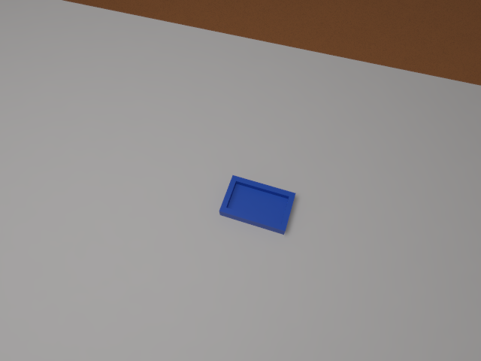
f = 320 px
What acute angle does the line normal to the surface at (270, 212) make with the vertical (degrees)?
0
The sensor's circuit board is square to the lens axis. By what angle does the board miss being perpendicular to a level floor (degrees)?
64
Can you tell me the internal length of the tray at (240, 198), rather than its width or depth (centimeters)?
7
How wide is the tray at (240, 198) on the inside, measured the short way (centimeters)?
4
